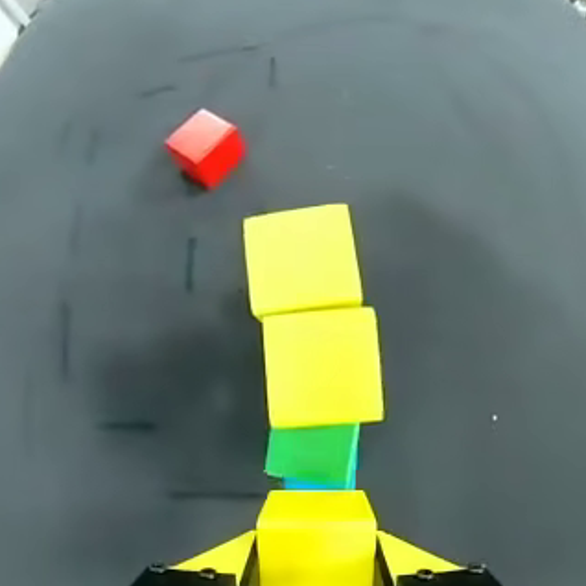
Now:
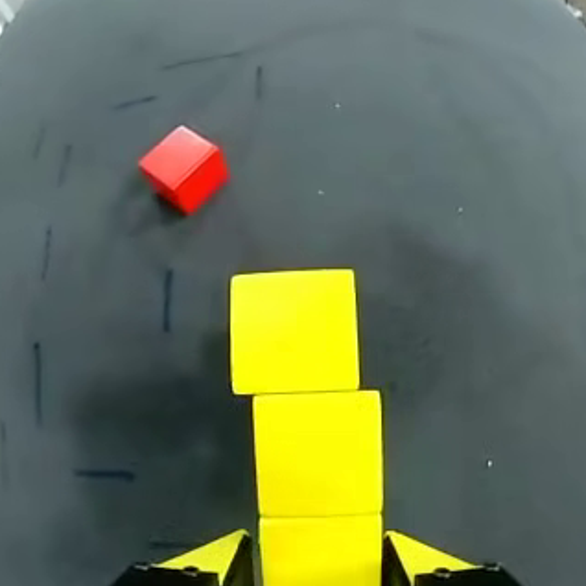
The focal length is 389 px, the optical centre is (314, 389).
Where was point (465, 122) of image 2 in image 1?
[465, 105]
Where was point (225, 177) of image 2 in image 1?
[243, 154]
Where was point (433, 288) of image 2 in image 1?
[436, 253]
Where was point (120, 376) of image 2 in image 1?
[144, 334]
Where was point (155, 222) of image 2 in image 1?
[179, 195]
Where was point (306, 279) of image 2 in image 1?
[313, 218]
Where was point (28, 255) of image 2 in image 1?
[57, 228]
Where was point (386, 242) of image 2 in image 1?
[391, 211]
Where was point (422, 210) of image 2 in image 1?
[425, 184]
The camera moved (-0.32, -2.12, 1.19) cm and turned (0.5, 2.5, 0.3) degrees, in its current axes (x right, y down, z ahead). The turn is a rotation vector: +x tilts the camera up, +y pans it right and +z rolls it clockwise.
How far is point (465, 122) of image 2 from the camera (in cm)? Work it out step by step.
In image 1: (465, 105)
Lens distortion: too large to triangulate
Depth ≈ 18.9 cm
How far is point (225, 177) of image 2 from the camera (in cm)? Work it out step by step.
In image 1: (243, 154)
Lens distortion: too large to triangulate
Depth ≈ 18.1 cm
